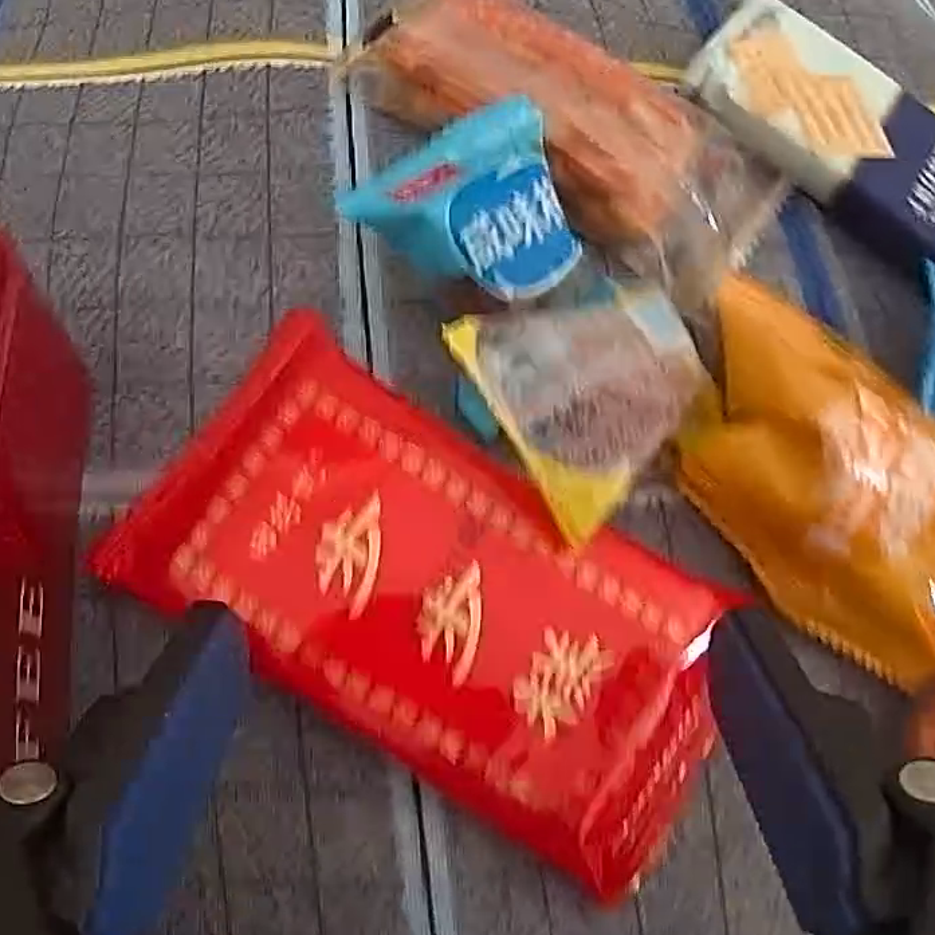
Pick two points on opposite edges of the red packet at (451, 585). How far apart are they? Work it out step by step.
Physical span ≈ 5.0 cm
Opposite edges: (359, 731), (519, 479)
Span in the image = √((519 − 359)² + (731 − 479)²) = 299 px
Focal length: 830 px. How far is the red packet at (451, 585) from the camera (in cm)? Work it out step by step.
Distance from the camera = focal length × physical span ÷ span in the image = 830 × 5.0 ÷ 299 = 13.9 cm
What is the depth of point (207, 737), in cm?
9.2
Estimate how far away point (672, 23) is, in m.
0.215
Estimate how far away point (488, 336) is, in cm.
14.4
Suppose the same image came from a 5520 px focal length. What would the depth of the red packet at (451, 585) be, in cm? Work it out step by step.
Distance from the camera = focal length × physical span ÷ span in the image = 5520 × 5.0 ÷ 299 = 92.3 cm
